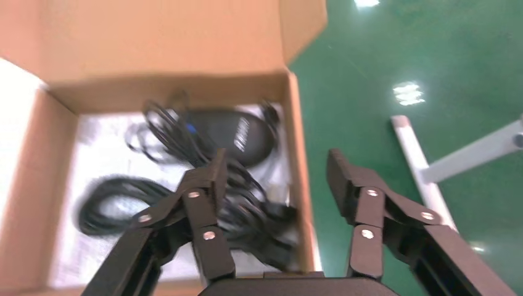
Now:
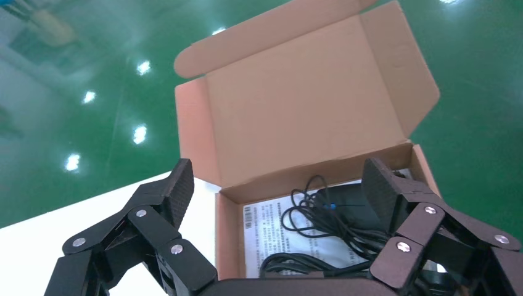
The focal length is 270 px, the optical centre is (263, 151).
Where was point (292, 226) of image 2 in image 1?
[140, 148]
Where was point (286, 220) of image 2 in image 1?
[134, 140]
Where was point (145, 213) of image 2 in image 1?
on the gripper
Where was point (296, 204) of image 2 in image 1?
[151, 124]
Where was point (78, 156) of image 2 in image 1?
out of view
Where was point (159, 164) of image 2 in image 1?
out of view
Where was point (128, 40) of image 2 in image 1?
out of view
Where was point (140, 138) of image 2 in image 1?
out of view
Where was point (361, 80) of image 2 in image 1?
out of view
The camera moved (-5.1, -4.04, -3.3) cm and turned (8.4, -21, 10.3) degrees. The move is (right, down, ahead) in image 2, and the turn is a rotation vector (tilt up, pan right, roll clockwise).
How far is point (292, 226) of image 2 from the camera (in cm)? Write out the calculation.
In image 1: (140, 148)
Lens distortion: small
Without the rotation = (140, 148) rotated by (-8.4, 21, -10.3) degrees = (250, 199)
Disparity in x = 250 - 292 = -42 px
Pixels from centre = 250 - 263 = -13 px
Depth = (focal length · move right - pixels from centre · move ahead) / disparity = (270 · (-5.1) - (-13) · (-3.3)) / (-42) = (-1377 - 42.9) / (-42) = -1419.9 / (-42) = 33.8 cm
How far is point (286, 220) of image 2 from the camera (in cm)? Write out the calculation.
In image 1: (134, 140)
Lens distortion: small
Without the rotation = (134, 140) rotated by (-8.4, 21, -10.3) degrees = (244, 192)
Disparity in x = 244 - 286 = -42 px
Pixels from centre = 244 - 263 = -19 px
Depth = (focal length · move right - pixels from centre · move ahead) / disparity = (270 · (-5.1) - (-19) · (-3.3)) / (-42) = (-1377 - 62.7) / (-42) = -1439.7 / (-42) = 34.3 cm
